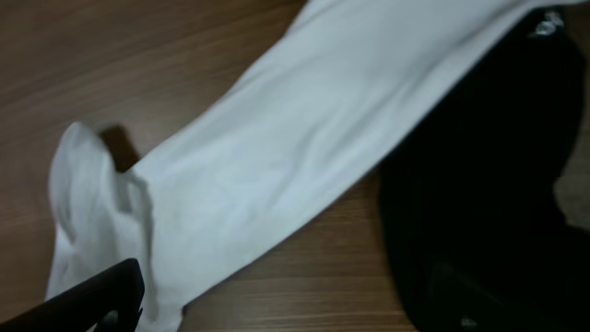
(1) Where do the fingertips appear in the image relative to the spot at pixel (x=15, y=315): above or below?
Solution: In the image, the fingertips are above the spot at pixel (x=15, y=315).
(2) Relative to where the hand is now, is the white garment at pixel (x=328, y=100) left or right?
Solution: The white garment at pixel (x=328, y=100)? right.
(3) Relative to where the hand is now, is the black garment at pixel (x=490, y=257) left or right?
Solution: The black garment at pixel (x=490, y=257)? right.
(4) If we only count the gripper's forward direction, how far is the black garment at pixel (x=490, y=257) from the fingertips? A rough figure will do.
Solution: Roughly 10 cm ahead of the tips.
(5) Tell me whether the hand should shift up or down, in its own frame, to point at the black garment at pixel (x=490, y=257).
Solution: The gripper should go down.
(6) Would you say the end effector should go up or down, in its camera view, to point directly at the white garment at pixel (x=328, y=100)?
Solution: That's a move up.
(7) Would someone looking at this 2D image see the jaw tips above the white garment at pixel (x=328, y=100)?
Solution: No.
